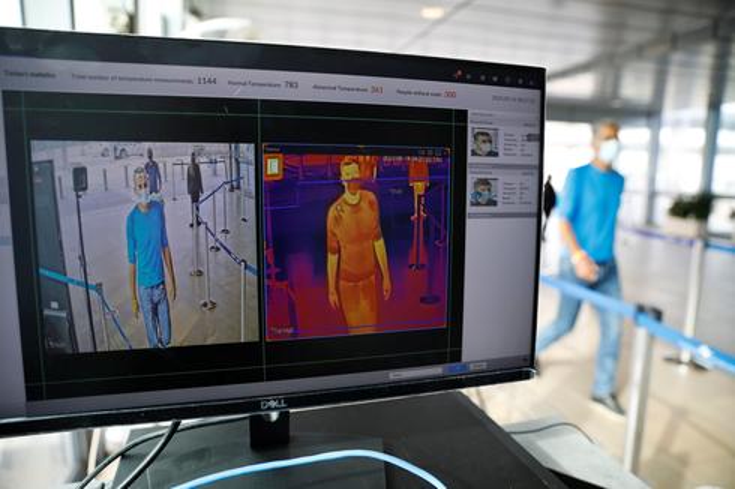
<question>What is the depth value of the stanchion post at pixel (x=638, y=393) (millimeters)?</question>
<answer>3233mm</answer>
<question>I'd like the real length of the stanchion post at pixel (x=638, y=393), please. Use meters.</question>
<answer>0.880m</answer>
